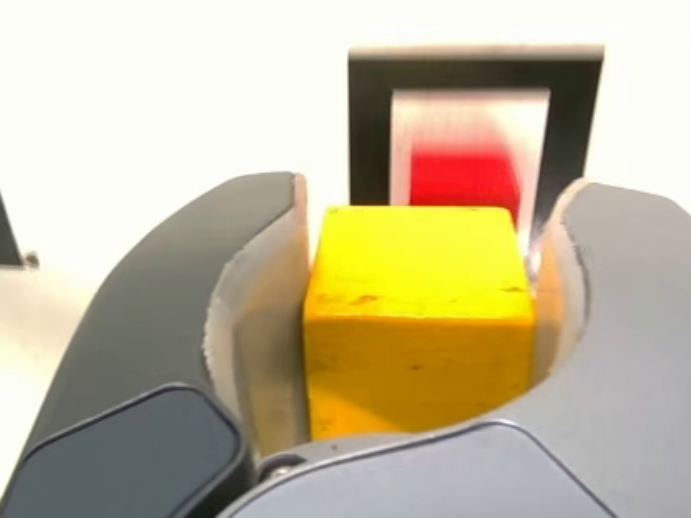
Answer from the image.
> How far is pixel 484,176 to pixel 47,203? In millimetres, please.
206 mm.
> Pixel 47,203 or pixel 524,112: which one is farther away from the camera?
Pixel 47,203.
> Pixel 369,27 closer than pixel 49,415?
No.
> For my depth test, please say which of pixel 314,168 and pixel 590,39 is the farther object.
Pixel 314,168.
> How far back from the lens is pixel 484,176? In millimetres, please.
278 mm.
